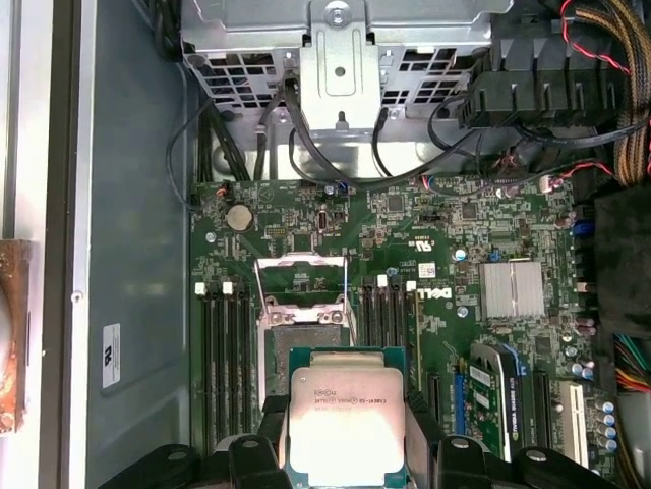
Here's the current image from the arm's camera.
I'm trying to figure out if the surface at column 290, row 51 or the cpu cover at column 302, row 278 is closer to the camera. Which?
surface at column 290, row 51
Let me check the distance from the surface at column 567, row 230 to the green board at column 448, row 239. Use cm.
9.5
Estimate how far from the lens the green board at column 448, row 239 is. Use cm.
31.7
What is the depth value of the surface at column 458, row 199? Use cm.
31.9
What is the distance between the camera and the surface at column 192, row 142? Use cm.
33.2
depth of the surface at column 446, row 72 relative to the surface at column 65, row 419, how much more
Use cm.
12.1
Depth to the surface at column 252, row 178, please. Use cm.
33.8
What distance separates the surface at column 567, row 230 from the camera? Use cm.
31.7
